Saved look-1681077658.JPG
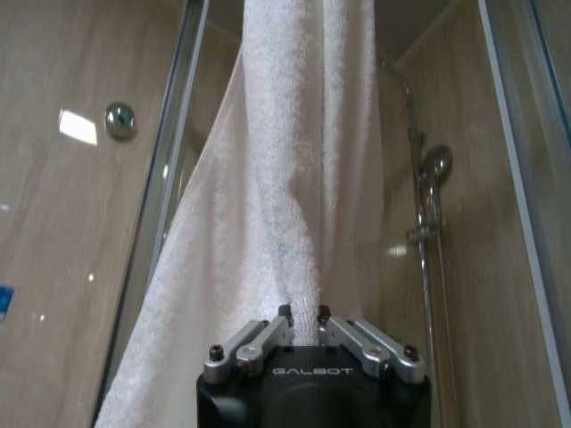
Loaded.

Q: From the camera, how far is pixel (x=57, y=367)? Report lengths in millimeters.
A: Around 715 millimetres.
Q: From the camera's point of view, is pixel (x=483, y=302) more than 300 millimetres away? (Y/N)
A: Y
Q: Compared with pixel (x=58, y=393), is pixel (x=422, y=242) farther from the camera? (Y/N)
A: Y
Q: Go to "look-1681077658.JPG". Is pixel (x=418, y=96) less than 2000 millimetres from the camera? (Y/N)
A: Y
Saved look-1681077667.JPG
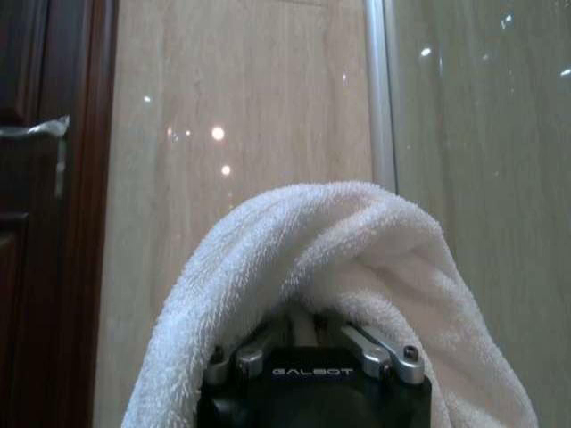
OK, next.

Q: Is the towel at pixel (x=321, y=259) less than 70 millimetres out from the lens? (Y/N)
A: N
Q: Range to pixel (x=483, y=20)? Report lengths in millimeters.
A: About 660 millimetres.
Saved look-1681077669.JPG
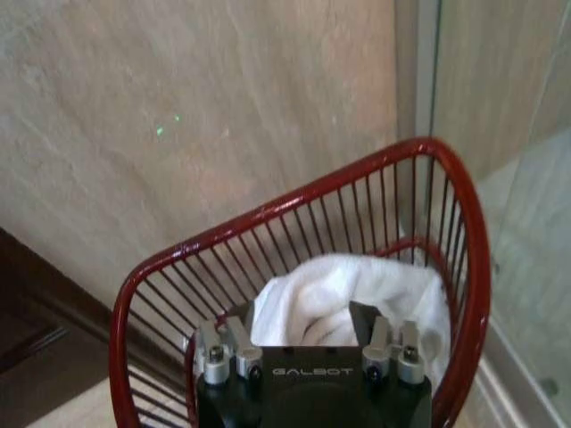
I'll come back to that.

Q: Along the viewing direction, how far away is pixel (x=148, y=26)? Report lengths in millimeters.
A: That's 279 millimetres.
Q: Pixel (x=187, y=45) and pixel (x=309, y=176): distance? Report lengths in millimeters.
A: Looks like 198 millimetres.
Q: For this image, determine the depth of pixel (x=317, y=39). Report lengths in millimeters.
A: Close to 320 millimetres.
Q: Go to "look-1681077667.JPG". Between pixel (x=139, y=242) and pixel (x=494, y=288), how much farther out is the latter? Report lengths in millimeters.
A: 82 millimetres behind.
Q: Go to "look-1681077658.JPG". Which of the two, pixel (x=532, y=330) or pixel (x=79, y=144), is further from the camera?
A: Farther: pixel (x=79, y=144)
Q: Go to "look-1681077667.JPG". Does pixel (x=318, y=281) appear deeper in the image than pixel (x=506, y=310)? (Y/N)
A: N
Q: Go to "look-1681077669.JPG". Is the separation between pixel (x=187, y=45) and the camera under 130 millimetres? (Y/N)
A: N
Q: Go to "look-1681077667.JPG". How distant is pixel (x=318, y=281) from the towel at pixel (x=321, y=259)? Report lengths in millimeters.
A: Approximately 9 millimetres.
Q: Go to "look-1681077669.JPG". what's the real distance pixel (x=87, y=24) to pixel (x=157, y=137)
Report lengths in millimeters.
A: 101 millimetres or so.
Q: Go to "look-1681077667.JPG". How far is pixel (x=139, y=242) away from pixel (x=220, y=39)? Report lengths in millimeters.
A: roughly 327 millimetres
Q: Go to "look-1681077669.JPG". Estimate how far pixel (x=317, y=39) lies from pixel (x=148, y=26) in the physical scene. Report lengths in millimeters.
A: Around 171 millimetres, point to point.
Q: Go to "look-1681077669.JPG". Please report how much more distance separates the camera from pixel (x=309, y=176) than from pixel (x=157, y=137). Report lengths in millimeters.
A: Roughly 74 millimetres farther from the camera.
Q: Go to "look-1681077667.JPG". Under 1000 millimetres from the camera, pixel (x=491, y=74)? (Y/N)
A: Y
